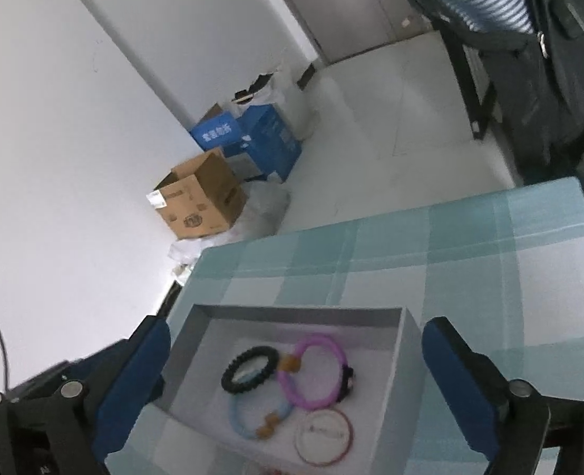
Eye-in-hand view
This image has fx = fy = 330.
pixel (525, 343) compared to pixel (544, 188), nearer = pixel (525, 343)
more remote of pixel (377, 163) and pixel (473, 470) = pixel (377, 163)
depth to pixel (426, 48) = 1.60 m
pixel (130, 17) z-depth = 1.05 m
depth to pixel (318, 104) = 1.77 m
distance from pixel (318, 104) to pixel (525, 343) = 1.82 m
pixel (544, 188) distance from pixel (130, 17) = 1.54 m
